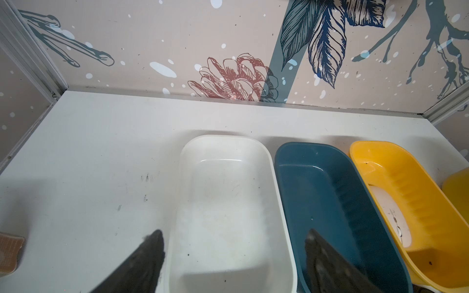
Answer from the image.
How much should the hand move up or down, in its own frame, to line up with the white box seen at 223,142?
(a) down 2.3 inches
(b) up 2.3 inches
a

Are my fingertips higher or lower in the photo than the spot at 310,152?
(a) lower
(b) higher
a

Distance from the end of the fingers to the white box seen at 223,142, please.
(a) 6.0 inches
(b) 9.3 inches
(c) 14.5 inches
b

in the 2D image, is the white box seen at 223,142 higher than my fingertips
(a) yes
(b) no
a

